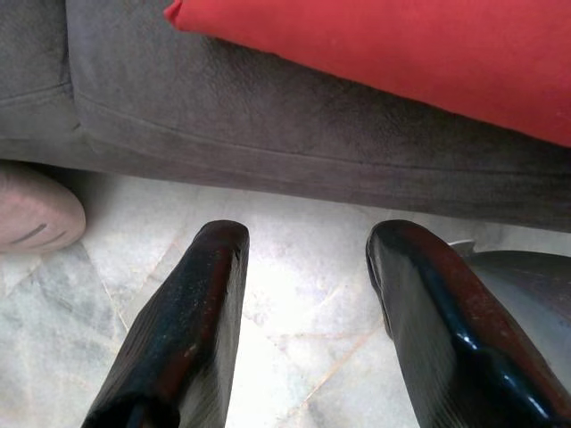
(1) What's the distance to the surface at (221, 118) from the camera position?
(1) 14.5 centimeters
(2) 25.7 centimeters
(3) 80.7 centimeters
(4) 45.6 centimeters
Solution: 2
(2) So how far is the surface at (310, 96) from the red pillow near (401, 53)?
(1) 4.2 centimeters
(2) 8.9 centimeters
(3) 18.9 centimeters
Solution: 2
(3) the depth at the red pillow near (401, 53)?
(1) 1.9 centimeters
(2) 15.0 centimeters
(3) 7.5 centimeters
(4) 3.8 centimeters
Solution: 2
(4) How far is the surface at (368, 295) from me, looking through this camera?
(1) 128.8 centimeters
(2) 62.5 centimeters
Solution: 2
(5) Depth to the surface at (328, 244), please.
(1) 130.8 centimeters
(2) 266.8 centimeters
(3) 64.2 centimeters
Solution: 3
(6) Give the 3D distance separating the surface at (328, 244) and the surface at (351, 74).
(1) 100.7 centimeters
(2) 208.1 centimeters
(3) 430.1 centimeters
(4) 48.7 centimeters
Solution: 4
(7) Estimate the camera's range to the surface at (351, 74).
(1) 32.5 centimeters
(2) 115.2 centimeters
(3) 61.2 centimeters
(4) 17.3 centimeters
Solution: 4
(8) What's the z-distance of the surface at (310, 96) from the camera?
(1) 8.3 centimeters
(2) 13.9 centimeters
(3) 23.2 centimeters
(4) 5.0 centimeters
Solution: 3
